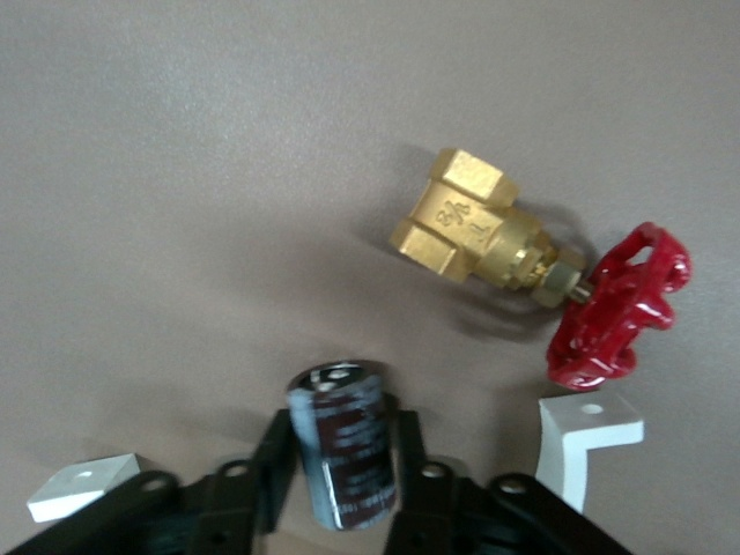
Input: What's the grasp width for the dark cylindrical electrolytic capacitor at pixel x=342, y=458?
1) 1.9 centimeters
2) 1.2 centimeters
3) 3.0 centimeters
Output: 3
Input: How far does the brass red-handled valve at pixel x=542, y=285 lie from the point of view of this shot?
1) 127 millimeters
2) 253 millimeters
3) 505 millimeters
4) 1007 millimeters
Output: 1
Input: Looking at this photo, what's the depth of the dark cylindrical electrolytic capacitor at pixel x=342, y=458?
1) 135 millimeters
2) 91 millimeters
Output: 1
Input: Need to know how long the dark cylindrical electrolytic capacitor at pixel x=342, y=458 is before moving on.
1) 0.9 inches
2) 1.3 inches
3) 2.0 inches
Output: 3
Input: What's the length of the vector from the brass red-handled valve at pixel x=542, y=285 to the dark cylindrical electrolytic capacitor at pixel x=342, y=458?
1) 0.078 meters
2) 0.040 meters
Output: 1
